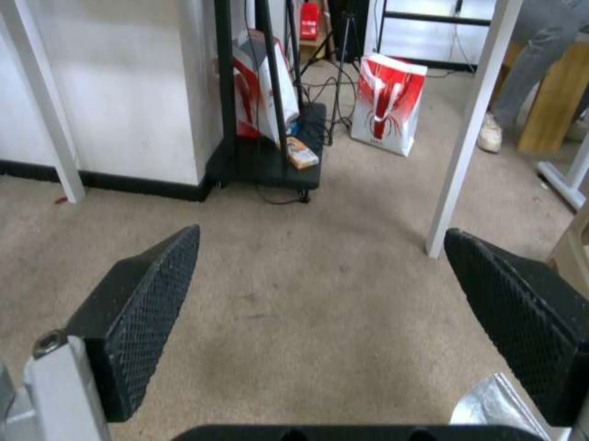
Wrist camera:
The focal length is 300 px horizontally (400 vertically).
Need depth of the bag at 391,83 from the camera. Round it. 132 cm
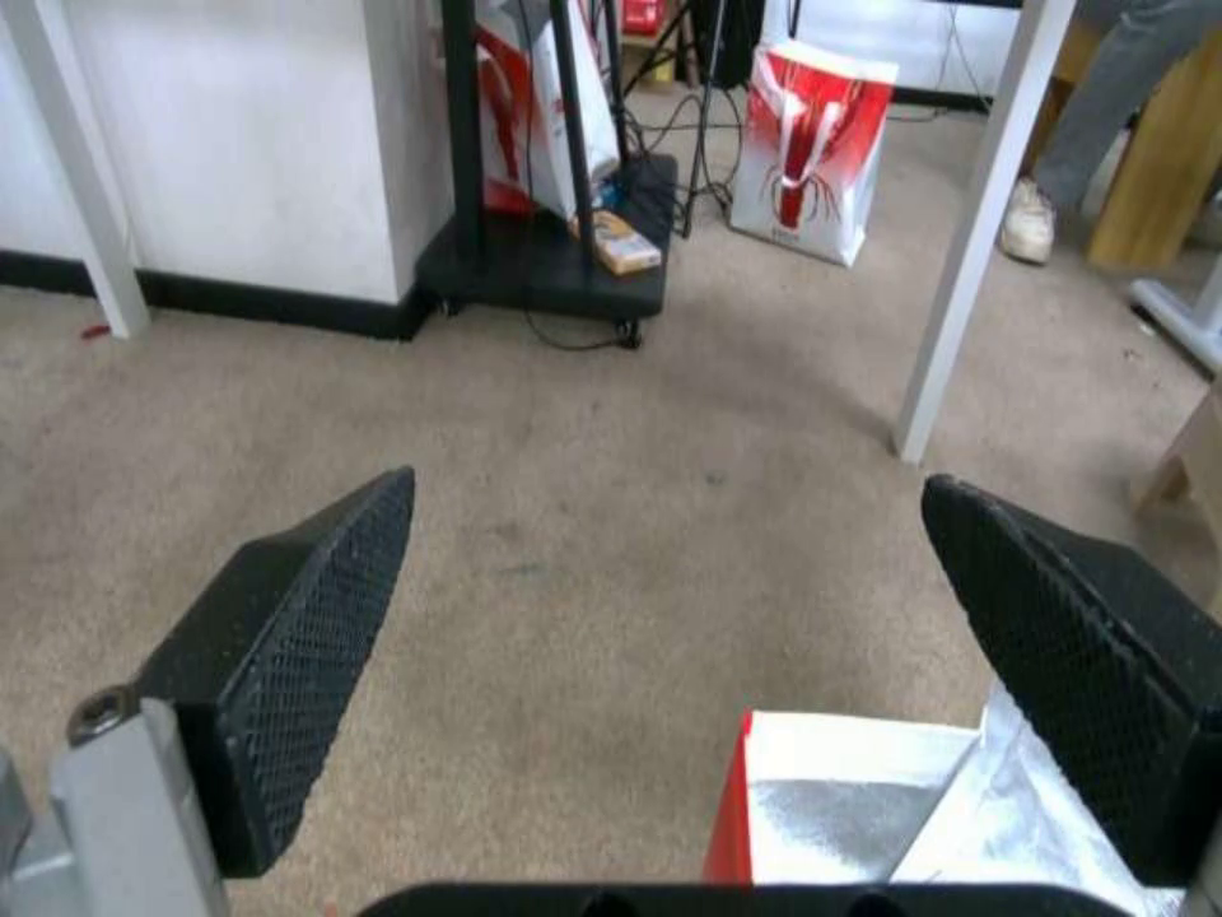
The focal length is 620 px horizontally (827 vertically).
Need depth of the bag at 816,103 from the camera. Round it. 127 cm
